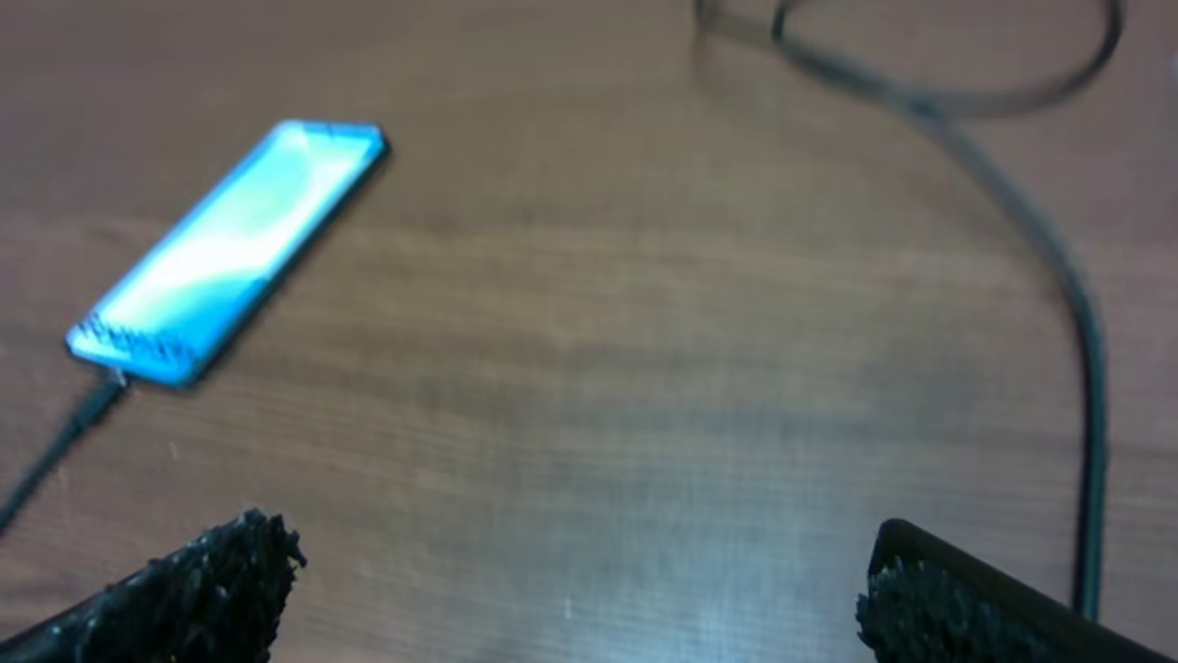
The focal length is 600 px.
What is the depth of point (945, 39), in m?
0.293
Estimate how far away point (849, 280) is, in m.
0.212
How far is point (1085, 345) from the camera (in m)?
0.182
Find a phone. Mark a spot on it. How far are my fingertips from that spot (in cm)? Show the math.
Where the fingertips would meet: at (582, 548), depth ≈ 9.5 cm
Phone: at (157, 328), depth ≈ 24.5 cm
Ahead = object depth − fingertip depth = 24.5 − 9.5 = 15.0 cm
Right of the fingertips ≈ -17.6 cm
Down from the fingertips ≈ -3.5 cm
Distance = √(ahead² + right² + down²) = √(15.0² + (-17.6)² + (-3.5)²) = 23.4 cm
